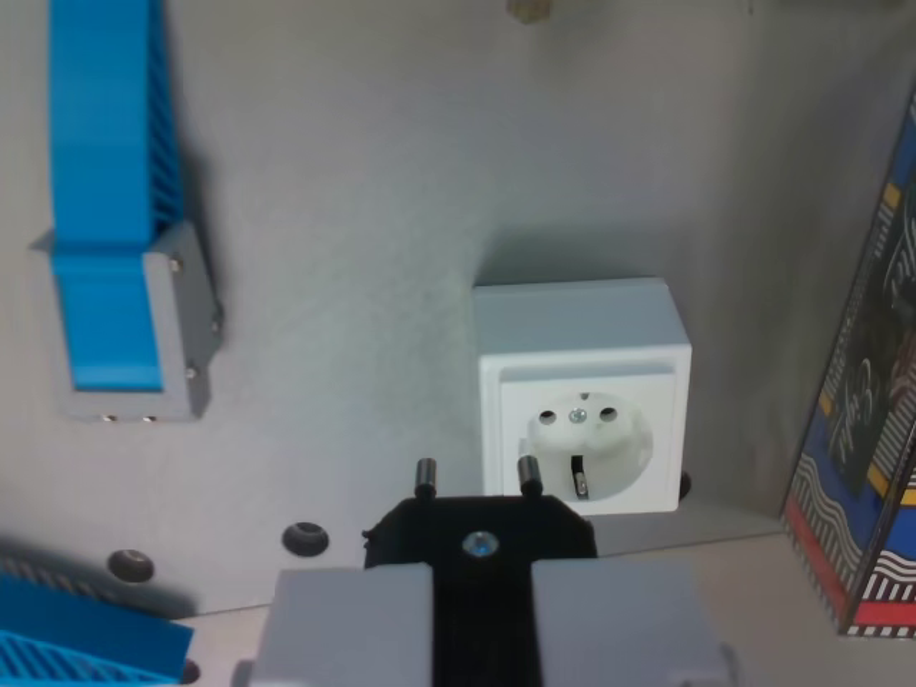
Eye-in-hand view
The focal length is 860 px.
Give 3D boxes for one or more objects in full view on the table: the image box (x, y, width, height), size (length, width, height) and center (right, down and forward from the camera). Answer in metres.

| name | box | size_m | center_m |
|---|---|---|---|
| white power socket | [474, 279, 217, 236] | [0.060, 0.060, 0.050] | [0.037, 0.015, 0.277] |
| gray bracket | [30, 222, 192, 200] | [0.056, 0.041, 0.041] | [-0.097, -0.011, 0.267] |

